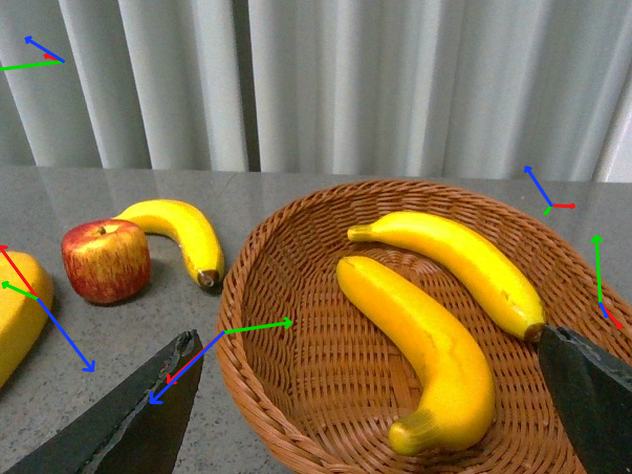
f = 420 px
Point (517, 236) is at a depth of 363 millimetres.
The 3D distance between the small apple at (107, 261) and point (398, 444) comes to 266 millimetres.
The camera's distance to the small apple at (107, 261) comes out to 339 millimetres.
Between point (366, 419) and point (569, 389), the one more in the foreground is point (569, 389).
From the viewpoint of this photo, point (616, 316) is 254 millimetres away.
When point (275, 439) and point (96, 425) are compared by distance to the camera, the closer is point (96, 425).
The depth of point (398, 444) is 191 millimetres.
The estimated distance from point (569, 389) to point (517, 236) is 305 millimetres.
